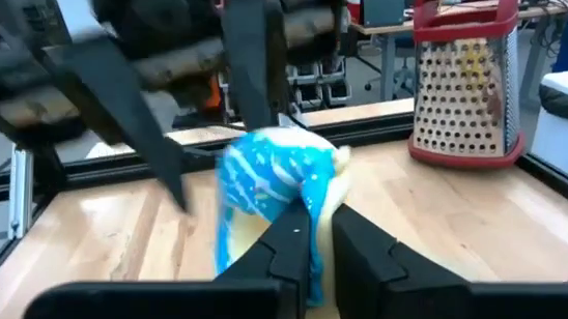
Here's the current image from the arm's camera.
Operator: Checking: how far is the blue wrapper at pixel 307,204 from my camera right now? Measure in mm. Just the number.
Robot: 92
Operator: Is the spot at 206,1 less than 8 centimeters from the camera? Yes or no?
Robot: no
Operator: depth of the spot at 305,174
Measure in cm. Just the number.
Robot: 9.7
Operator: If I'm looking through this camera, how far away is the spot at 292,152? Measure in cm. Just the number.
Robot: 9.9
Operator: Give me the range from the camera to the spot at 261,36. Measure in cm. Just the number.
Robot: 14.8
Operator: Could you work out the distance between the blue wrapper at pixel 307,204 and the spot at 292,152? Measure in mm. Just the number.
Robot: 17
